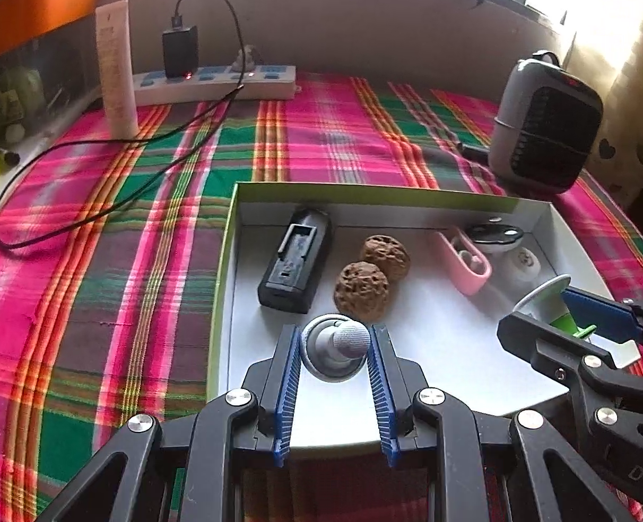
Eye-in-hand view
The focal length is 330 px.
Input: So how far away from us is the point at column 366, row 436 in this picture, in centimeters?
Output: 13.2 cm.
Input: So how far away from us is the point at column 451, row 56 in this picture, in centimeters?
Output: 47.9 cm.
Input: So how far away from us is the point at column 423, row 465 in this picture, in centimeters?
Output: 6.7 cm.
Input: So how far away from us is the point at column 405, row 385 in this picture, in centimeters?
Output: 8.6 cm.
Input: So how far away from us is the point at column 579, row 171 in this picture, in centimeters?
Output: 25.8 cm.
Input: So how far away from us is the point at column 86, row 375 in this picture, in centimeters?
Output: 13.2 cm.
